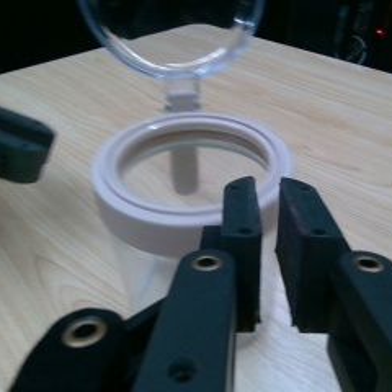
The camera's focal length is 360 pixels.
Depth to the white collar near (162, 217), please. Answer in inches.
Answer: 4.5 inches
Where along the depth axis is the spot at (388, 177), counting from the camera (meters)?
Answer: 0.271 meters
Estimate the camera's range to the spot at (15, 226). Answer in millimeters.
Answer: 251 millimeters
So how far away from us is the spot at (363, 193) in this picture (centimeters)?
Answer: 25.7 centimeters
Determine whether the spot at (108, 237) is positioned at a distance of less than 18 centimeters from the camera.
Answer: no
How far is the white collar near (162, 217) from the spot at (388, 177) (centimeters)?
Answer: 22.9 centimeters
